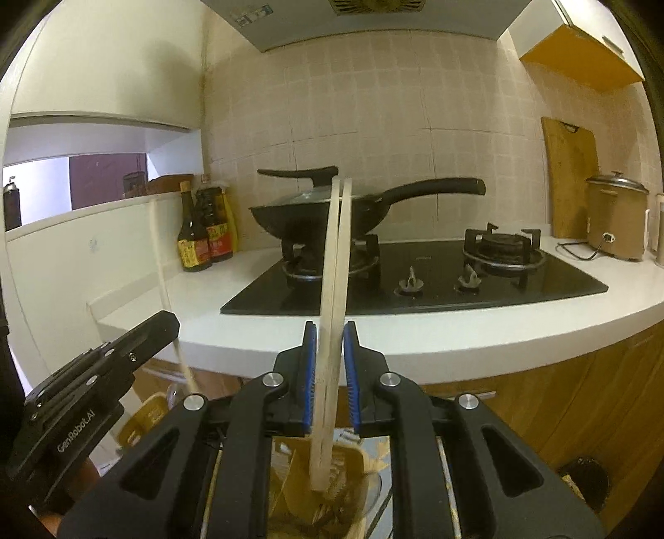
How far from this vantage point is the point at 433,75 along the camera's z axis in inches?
24.16

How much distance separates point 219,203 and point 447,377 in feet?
2.65

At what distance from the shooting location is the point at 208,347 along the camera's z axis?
31.3cm

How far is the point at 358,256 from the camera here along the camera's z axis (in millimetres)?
566

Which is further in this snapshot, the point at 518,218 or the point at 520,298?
the point at 518,218

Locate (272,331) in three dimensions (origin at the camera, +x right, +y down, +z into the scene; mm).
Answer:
(-80, 85, 339)

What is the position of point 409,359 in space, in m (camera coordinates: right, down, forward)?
(0.088, 0.100, 0.262)

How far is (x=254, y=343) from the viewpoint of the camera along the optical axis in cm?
31.3

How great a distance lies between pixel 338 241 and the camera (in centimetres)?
13.1

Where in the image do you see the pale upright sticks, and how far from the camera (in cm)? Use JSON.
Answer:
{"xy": [336, 290], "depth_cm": 12.8}

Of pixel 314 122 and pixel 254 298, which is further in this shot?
pixel 314 122

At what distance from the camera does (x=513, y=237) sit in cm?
48.7

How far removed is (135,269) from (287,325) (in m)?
0.50

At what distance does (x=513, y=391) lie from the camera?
27.1 centimetres

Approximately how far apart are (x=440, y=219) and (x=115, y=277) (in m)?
0.96

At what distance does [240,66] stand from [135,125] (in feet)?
1.51

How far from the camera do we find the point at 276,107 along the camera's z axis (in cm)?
74.2

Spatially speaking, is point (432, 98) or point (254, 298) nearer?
point (254, 298)

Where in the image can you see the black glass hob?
(414, 290)
